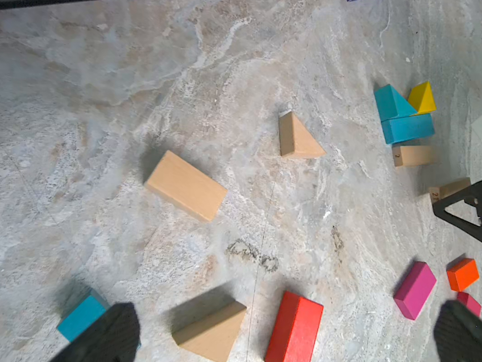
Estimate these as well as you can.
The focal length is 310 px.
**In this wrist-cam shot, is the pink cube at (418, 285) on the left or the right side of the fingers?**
right

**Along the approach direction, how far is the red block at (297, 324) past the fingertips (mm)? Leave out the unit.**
110

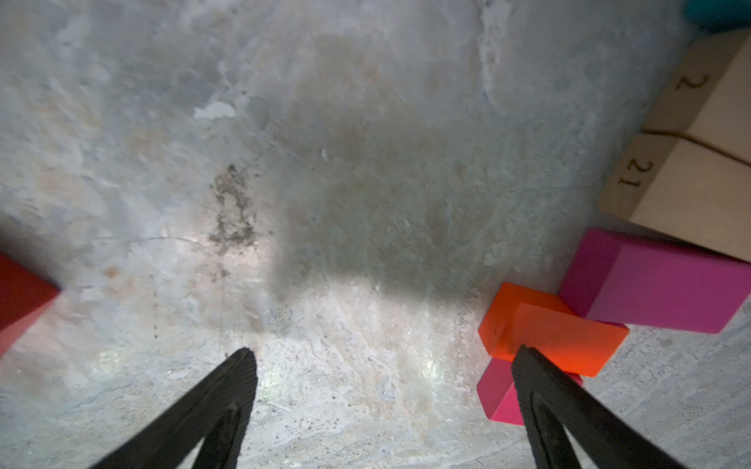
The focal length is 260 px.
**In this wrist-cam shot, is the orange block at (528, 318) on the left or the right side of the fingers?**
right

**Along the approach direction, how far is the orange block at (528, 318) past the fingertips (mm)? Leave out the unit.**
13

